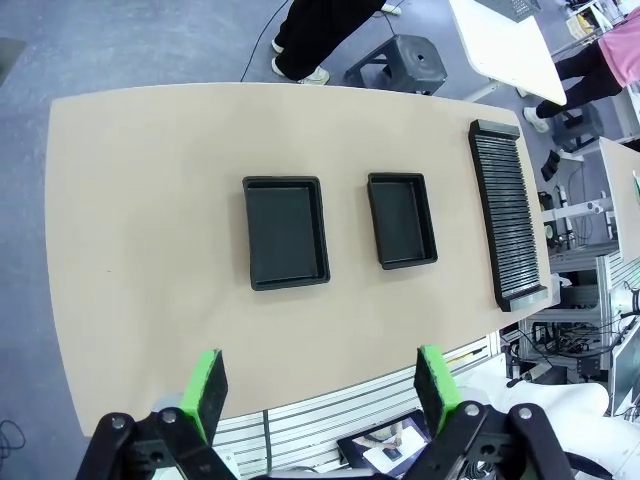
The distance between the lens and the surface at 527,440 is 0.078 m.
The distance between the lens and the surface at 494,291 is 0.817 m.
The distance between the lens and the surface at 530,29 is 1.114 m.
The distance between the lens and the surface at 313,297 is 0.640 m.
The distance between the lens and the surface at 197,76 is 1.447 m.
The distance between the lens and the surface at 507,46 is 1.005 m.
